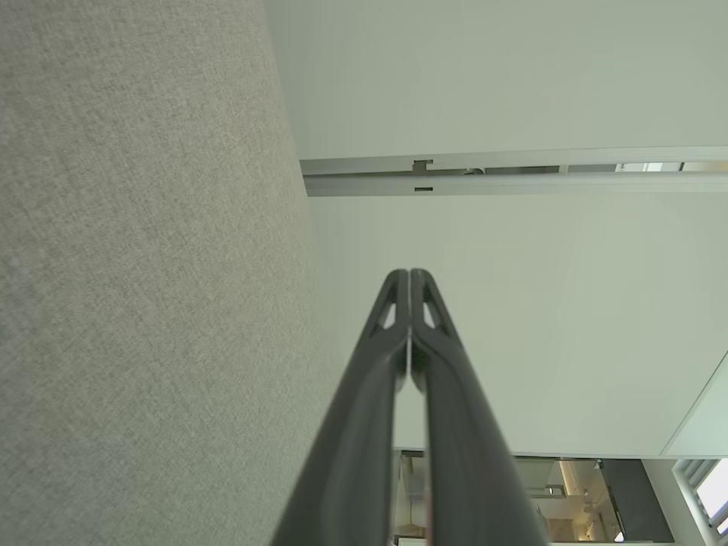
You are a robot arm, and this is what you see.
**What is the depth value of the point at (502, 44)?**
approximately 53.6 centimeters

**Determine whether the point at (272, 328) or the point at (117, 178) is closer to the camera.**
the point at (117, 178)

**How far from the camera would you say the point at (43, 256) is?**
approximately 14.3 centimeters

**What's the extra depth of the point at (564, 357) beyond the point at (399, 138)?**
approximately 25.3 centimeters

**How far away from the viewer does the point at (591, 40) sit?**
approximately 51.4 centimeters

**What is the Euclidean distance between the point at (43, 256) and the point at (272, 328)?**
approximately 18.5 centimeters

